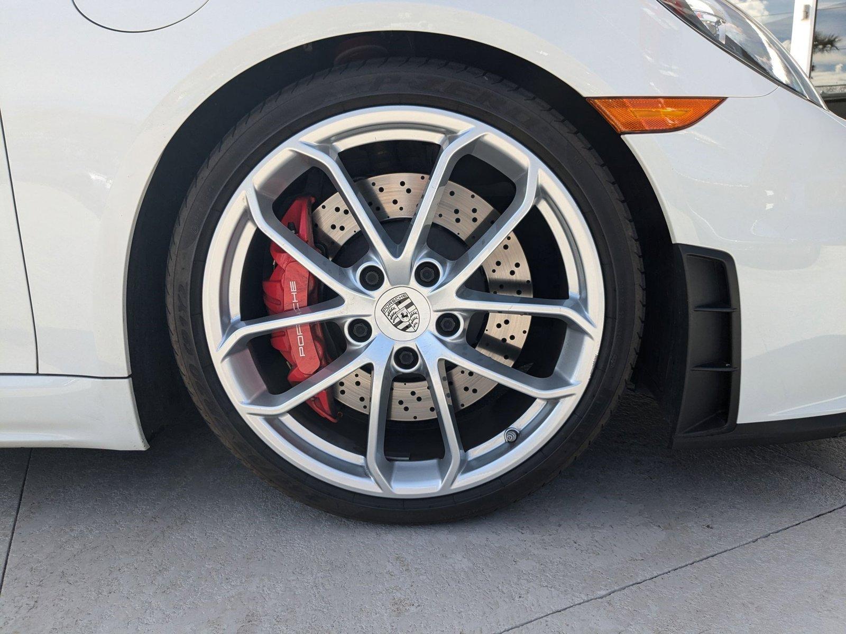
By my estimate, the red brake caliper is 4 ft from the camera.
In camera coordinates, the front wheel at pixel [404, 290] has a depth of 4 ft.
The scene depth at the brake disc is 5 ft.
The camera is separated from the wheel center cap by 4 ft.
A string stretched from the red brake caliper at pixel [295, 298] to the brake disc at pixel [495, 271] would measure 1 ft.
